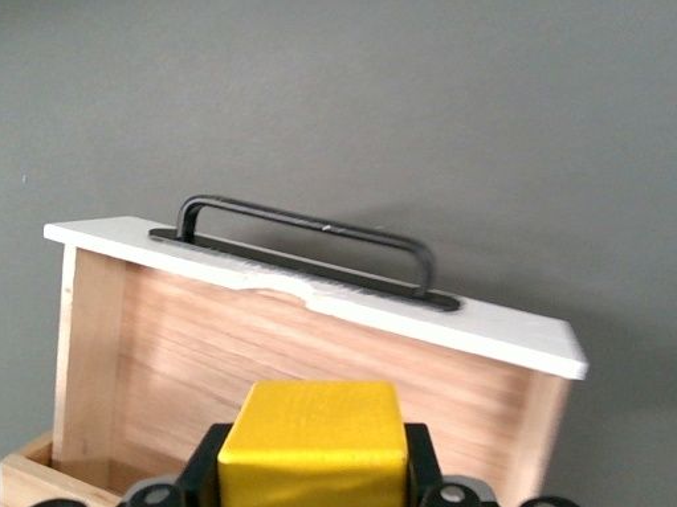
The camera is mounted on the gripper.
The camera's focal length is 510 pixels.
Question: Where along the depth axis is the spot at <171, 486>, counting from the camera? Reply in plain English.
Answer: It's about 118 mm away.

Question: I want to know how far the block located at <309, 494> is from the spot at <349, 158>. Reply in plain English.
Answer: 340 mm or so.

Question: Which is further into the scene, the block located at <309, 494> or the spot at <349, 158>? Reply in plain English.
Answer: My answer is the spot at <349, 158>.

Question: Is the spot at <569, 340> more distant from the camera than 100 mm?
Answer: Yep.

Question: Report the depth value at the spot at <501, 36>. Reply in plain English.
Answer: Roughly 386 mm.

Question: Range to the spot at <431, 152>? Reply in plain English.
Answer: Depth: 416 mm.

